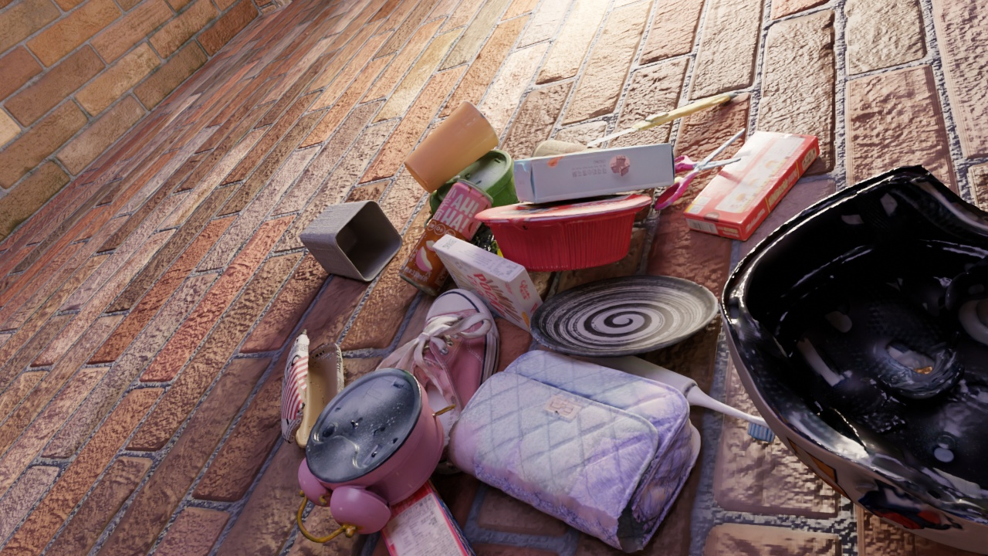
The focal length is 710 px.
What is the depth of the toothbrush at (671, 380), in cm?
62.7
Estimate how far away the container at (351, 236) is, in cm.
103.8
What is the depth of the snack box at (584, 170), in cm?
82.2
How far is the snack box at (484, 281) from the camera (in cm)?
80.2
